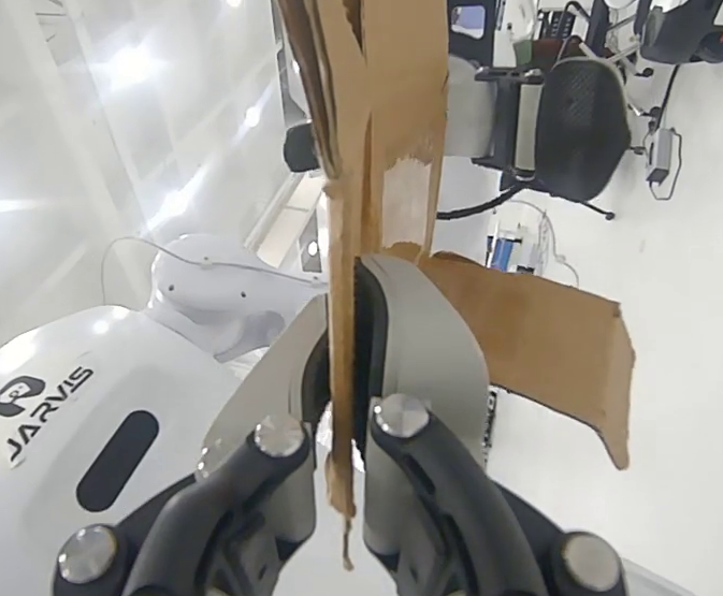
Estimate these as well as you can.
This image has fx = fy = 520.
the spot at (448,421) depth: 0.096 m
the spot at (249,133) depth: 6.308 m
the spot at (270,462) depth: 0.081 m
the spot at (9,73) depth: 3.759 m
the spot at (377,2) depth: 0.110 m
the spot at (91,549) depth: 0.070 m
